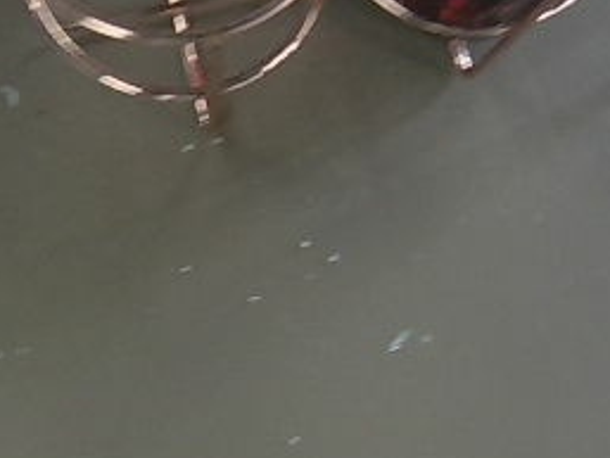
1. What's the range from the camera to the point at x=440, y=276?
About 375 millimetres.
2. Guess how far the point at x=169, y=55 is from the lens.
About 375 millimetres.
3. distance from the point at x=105, y=98 to the point at x=10, y=418?
About 111 millimetres.
